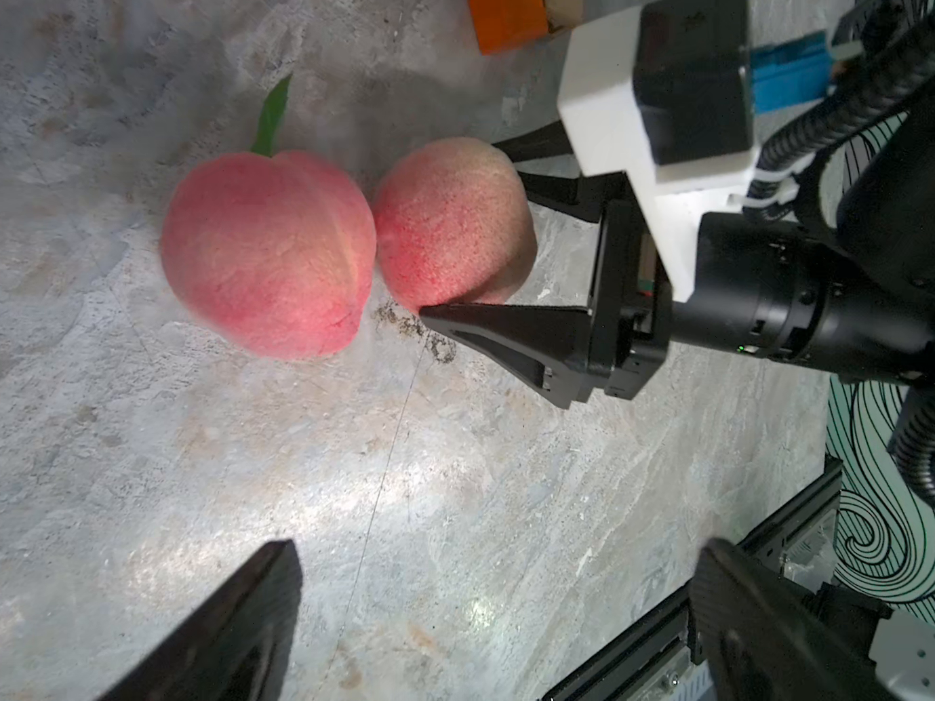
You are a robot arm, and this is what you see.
The distance separating the orange cube near (508, 18) from the fingertips is 24.6 cm.
The distance separating the pinker peach near (269, 254) from the fingertips is 11.6 cm.
